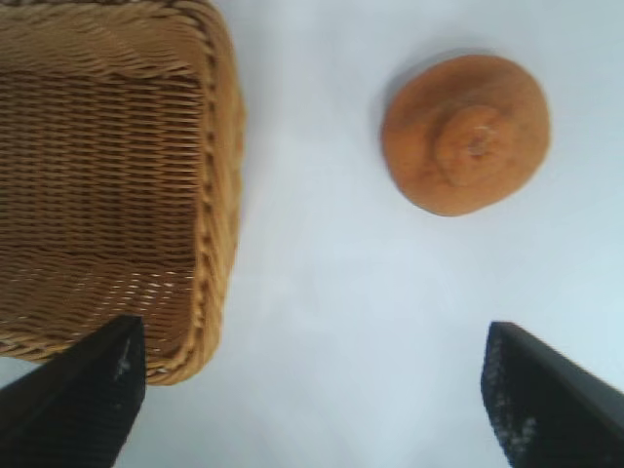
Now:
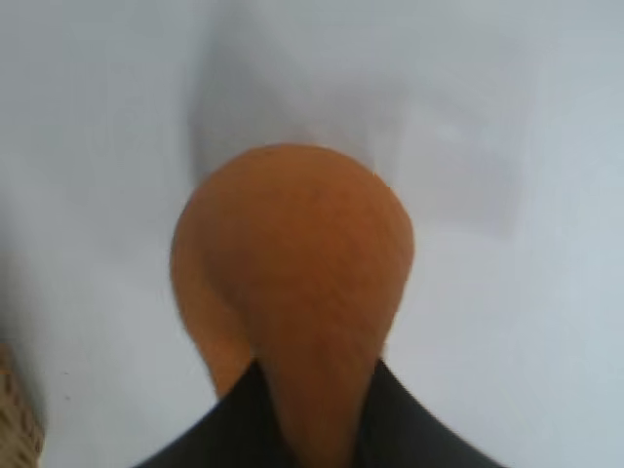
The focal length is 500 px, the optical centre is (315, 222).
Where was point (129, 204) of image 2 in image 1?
[362, 101]
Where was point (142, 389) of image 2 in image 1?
[324, 230]
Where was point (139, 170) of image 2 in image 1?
[376, 81]
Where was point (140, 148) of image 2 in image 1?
[382, 68]
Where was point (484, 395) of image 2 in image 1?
[548, 247]
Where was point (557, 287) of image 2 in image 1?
[601, 176]
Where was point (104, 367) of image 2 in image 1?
[304, 211]
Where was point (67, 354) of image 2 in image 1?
[283, 200]
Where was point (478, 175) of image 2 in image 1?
[569, 104]
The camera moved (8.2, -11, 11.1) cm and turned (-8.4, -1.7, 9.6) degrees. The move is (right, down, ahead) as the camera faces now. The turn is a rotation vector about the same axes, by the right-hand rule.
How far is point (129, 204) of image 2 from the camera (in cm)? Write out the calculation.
Match in image 1: (362, 101)
Lens distortion: small
Without the rotation = (362, 101) rotated by (8.4, 1.7, -9.6) degrees = (351, 12)
Disparity in x = 351 − 129 = 222 px
Pixels from centre = 351 − 315 = 36 px
Depth = (focal length × move right − pixels from centre × move ahead) ÷ disparity = (500 × 8.2 − 36 × 11.1) ÷ 222 = (4100 − 399.6) ÷ 222 = 3700.4 ÷ 222 = 16.7 cm
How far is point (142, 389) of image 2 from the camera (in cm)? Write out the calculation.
Match in image 1: (324, 230)
Lens distortion: small
Without the rotation = (324, 230) rotated by (8.4, 1.7, -9.6) degrees = (334, 154)
Disparity in y = 154 − 389 = -235 px
Pixels from centre = 154 − 222 = -68 px
Depth = (focal length × move down − pixels from centre × move ahead) ÷ disparity = (500 × (-11) − (-68) × 11.1) ÷ (-235) = (-5500 − (-754.8)) ÷ (-235) = -4745.2 ÷ (-235) = 20.2 cm
